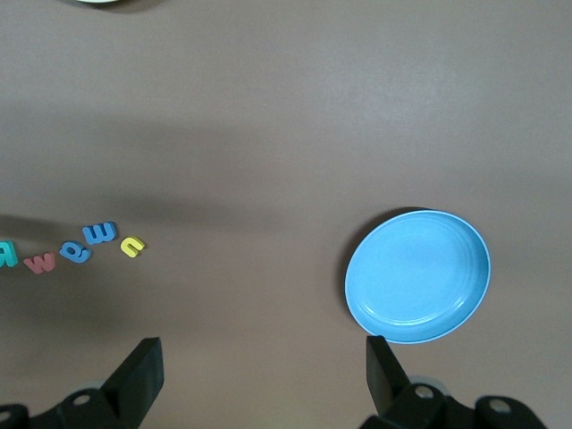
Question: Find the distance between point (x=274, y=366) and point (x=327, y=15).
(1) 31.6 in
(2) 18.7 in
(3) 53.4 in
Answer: 2

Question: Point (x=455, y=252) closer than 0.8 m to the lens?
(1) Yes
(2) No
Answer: 1

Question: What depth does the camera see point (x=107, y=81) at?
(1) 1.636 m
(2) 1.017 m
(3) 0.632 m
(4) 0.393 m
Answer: 4

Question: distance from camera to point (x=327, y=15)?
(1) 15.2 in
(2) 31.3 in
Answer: 1

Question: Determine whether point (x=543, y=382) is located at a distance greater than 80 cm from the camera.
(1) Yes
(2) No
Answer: 2

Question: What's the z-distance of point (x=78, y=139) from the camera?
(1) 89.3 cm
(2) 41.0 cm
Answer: 2

